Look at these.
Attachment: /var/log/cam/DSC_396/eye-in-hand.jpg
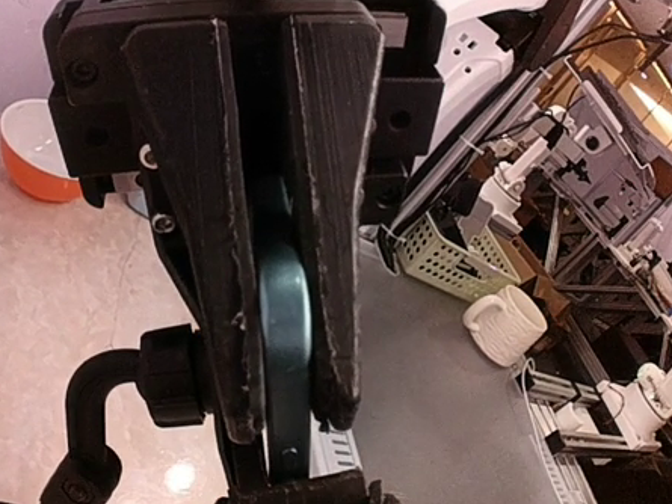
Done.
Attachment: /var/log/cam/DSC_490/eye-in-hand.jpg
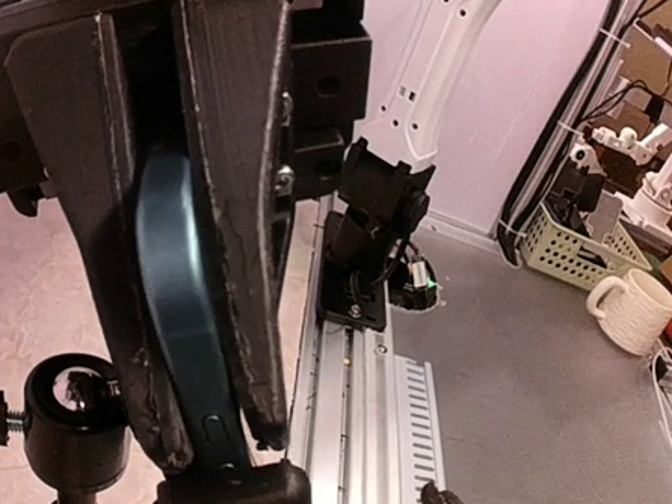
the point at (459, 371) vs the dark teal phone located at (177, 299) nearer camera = dark teal phone located at (177, 299)
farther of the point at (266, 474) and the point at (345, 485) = point at (345, 485)
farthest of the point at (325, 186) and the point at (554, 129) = point at (554, 129)
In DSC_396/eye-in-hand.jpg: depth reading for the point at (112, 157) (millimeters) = 129
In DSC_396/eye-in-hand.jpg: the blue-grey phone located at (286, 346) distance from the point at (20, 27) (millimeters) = 582
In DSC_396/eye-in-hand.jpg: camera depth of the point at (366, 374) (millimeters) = 551
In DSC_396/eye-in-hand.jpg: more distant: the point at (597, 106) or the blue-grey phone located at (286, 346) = point at (597, 106)
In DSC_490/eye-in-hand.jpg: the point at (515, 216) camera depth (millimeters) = 768
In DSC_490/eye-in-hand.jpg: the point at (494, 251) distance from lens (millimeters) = 764
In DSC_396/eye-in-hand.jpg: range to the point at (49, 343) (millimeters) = 340
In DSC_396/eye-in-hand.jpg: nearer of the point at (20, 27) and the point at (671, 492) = point at (20, 27)
